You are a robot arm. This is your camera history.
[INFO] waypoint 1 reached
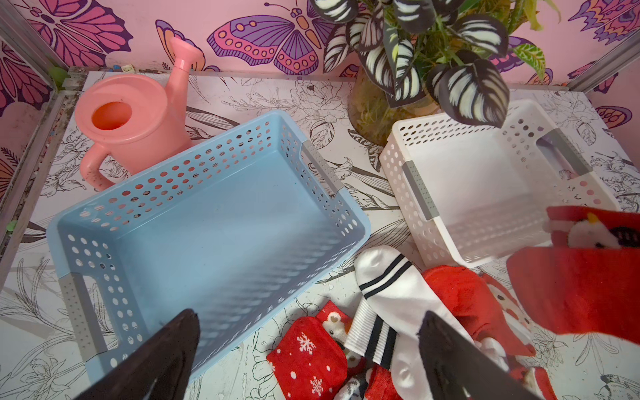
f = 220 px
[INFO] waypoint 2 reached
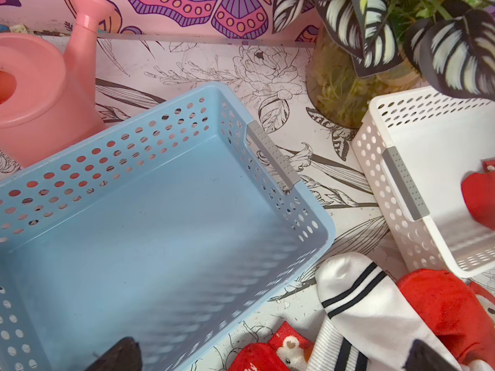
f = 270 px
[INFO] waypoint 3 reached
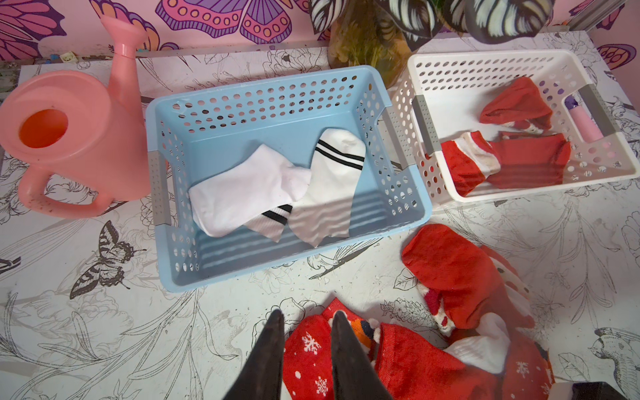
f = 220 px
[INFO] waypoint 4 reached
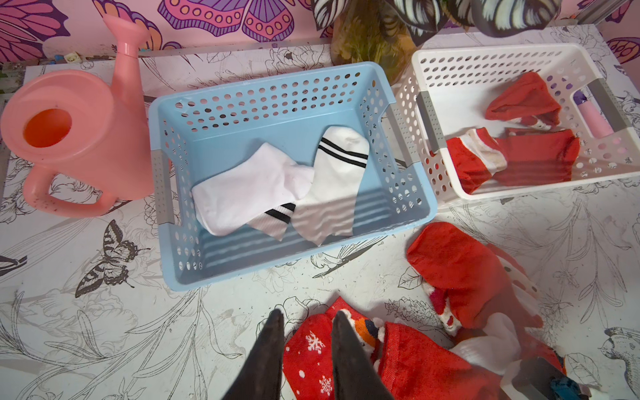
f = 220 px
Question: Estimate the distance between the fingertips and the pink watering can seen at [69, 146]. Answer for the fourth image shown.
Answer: 260 mm

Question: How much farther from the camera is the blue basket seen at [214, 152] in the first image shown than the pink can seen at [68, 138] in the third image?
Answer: 103 mm

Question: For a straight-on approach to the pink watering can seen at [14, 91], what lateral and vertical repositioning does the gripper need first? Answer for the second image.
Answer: 228 mm to the left, then 62 mm up

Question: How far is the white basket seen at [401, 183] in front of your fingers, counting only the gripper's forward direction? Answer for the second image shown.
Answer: 210 mm

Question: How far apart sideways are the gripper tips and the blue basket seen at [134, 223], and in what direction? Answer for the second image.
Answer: 161 mm to the left

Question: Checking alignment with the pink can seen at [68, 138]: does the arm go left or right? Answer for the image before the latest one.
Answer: left

